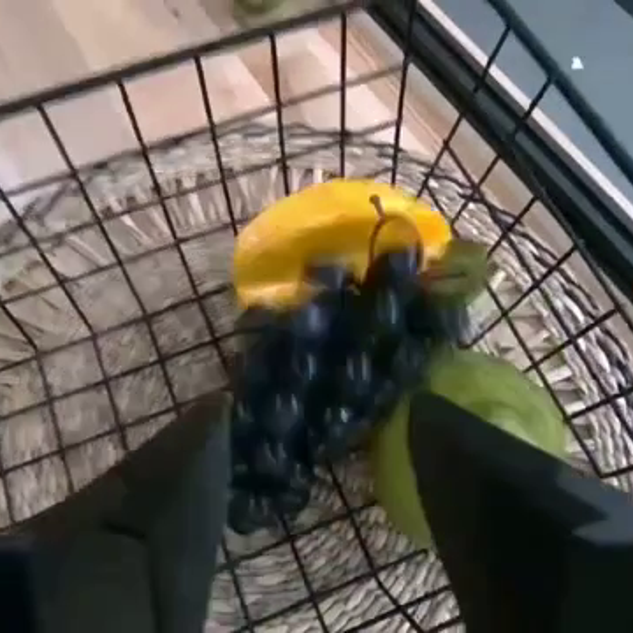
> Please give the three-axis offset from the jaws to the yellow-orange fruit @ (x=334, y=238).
1.4 centimeters right / 0.3 centimeters up / 13.4 centimeters forward
